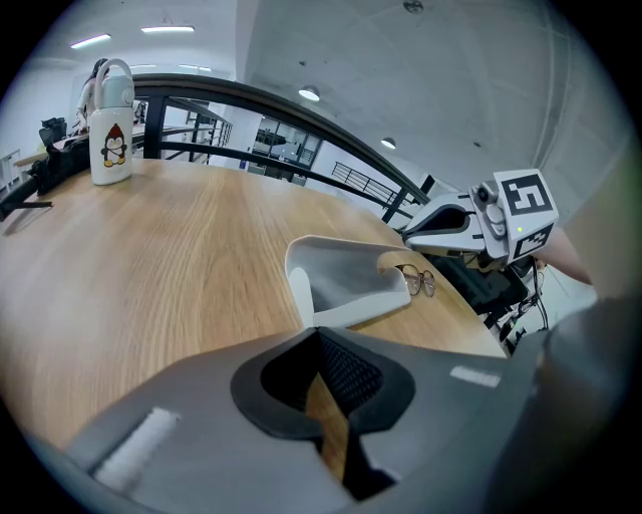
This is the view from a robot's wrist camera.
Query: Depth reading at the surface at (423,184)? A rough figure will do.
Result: 439 centimetres.
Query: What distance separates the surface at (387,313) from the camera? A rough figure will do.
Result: 17 centimetres.
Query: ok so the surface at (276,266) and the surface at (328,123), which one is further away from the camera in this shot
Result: The surface at (328,123).
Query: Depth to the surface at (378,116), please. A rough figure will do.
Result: 365 centimetres.
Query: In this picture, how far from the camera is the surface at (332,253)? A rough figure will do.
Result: 18 centimetres.
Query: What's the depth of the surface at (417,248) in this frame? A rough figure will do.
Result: 18 centimetres.
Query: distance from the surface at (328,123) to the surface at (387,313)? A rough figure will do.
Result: 68 centimetres.
